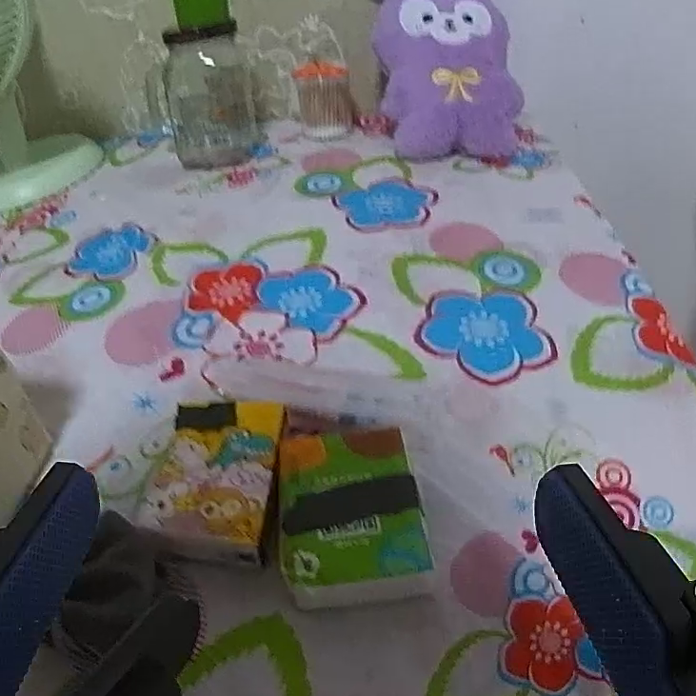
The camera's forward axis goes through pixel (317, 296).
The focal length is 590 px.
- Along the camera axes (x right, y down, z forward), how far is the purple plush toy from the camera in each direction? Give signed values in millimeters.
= [117, -261, 501]
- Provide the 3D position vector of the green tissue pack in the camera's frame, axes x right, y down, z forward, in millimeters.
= [14, 84, 203]
